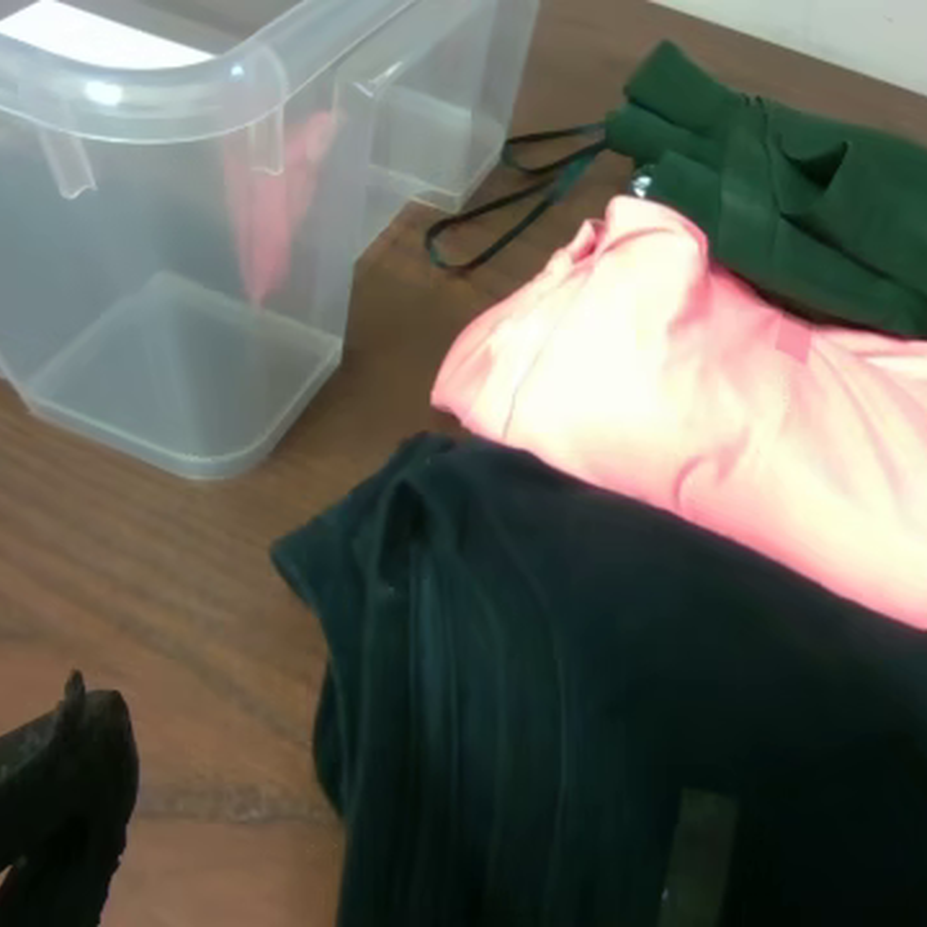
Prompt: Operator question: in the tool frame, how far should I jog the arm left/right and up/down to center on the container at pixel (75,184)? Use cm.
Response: 10.0 cm left and 5.1 cm up.

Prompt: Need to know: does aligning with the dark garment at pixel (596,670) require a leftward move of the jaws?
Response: No.

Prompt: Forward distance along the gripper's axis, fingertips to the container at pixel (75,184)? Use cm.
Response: Around 11.1 cm.

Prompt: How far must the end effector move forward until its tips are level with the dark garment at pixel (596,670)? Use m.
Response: Around 0.074 m.

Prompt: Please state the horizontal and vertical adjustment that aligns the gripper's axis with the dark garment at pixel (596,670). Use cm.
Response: 1.0 cm right and 4.5 cm down.

